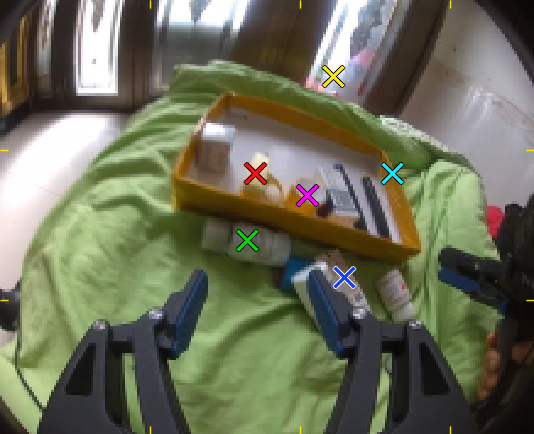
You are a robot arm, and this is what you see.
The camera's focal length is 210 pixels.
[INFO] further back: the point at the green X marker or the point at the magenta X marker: The point at the magenta X marker
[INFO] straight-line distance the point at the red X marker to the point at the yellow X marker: 104.8cm
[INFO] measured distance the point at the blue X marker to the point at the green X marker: 10.2cm
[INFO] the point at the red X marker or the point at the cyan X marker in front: The point at the red X marker
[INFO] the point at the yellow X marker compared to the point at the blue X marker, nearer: The point at the blue X marker
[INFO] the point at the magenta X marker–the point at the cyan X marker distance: 21.7cm
